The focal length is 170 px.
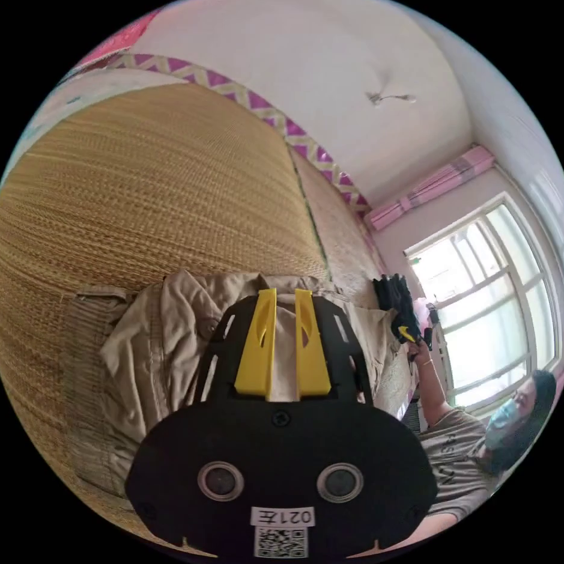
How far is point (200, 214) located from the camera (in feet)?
1.281

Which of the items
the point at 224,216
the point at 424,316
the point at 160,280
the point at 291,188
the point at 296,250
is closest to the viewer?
the point at 160,280

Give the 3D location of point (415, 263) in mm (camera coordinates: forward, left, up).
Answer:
(2175, -2105, 312)

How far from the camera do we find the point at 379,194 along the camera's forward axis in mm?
2452

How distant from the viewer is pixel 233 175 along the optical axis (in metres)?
0.564

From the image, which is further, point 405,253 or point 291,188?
point 405,253

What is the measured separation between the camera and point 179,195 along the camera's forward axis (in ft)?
1.195

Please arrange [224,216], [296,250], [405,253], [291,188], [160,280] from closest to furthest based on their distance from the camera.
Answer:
[160,280] < [224,216] < [296,250] < [291,188] < [405,253]

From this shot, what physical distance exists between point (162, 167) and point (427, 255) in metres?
3.137

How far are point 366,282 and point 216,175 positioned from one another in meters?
1.131

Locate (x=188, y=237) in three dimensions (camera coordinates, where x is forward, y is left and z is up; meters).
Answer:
(0.343, 0.209, 0.100)

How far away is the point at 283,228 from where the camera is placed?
63.3 cm

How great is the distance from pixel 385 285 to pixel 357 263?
28.5 cm

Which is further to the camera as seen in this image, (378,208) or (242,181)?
(378,208)

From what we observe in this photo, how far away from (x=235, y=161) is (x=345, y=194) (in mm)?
2415

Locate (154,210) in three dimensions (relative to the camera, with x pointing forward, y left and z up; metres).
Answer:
(0.303, 0.288, 0.163)

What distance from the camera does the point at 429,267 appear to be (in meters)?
2.025

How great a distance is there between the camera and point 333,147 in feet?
5.931

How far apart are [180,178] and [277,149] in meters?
1.105

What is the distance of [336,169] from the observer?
2101mm

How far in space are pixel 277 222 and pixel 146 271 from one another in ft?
1.568

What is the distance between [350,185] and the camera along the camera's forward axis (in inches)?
91.84
